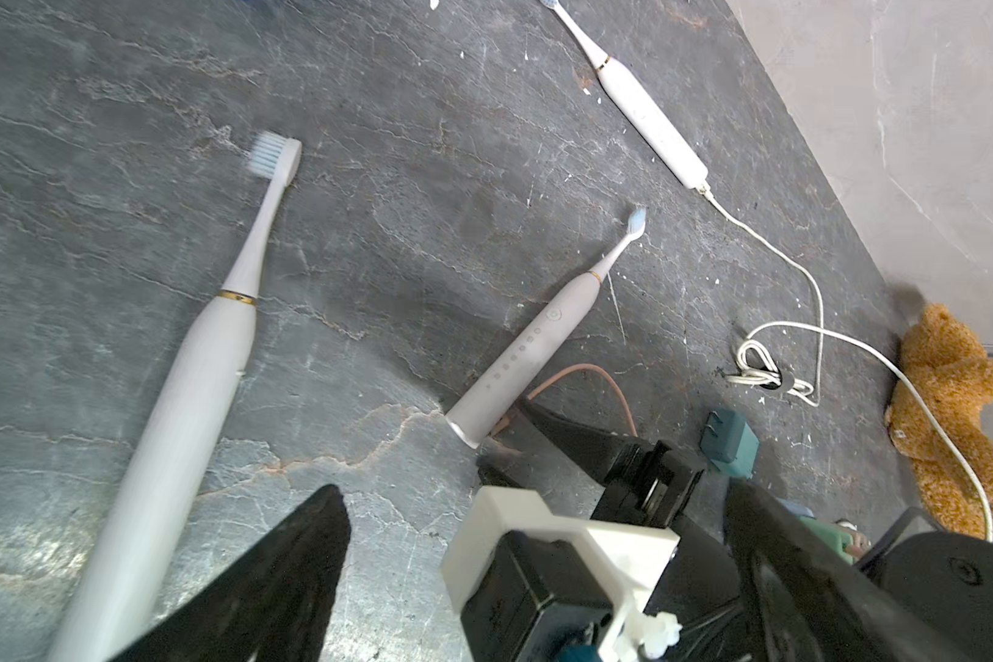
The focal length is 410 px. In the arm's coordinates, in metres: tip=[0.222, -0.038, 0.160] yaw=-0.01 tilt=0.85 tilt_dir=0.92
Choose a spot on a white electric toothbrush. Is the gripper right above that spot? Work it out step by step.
White electric toothbrush: pixel (501, 383)
Going straight down, the gripper lands at: (378, 425)
Gap right in the image ≈ 0.062 m
Gap up in the image ≈ 0.020 m
Image right, in the arm's axes = (cos(yaw), sin(yaw)) = (cos(-0.01), sin(-0.01)) = (1.000, -0.010)
Image up, in the arm's axes = (-sin(yaw), cos(yaw)) = (0.010, 1.000)
Move = gap right * image right + gap up * image up = 0.062 * (1.000, -0.010) + 0.020 * (0.010, 1.000) = (0.062, 0.019) m
Goal = tip + move = (0.222, -0.038) + (0.062, 0.019) = (0.284, -0.019) m
Length of the move = sqrt(0.062^2 + 0.019^2) = 0.065 m
Lined up (within 0.02 m)? 0.065 >= 0.02, so no
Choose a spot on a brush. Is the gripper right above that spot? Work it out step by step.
Brush: pixel (107, 617)
Going straight down, the gripper lands at: (378, 425)
Gap right in the image ≈ -0.092 m
Gap up in the image ≈ -0.051 m
Image right, in the arm's axes = (cos(yaw), sin(yaw)) = (cos(-0.01), sin(-0.01)) = (1.000, -0.010)
Image up, in the arm's axes = (-sin(yaw), cos(yaw)) = (0.010, 1.000)
Move = gap right * image right + gap up * image up = -0.092 * (1.000, -0.010) + (-0.051) * (0.010, 1.000) = (-0.093, -0.050) m
Goal = tip + move = (0.222, -0.038) + (-0.093, -0.050) = (0.129, -0.088) m
Length of the move = sqrt((-0.093)^2 + (-0.050)^2) = 0.106 m
Lined up (within 0.02 m)? 0.106 >= 0.02, so no
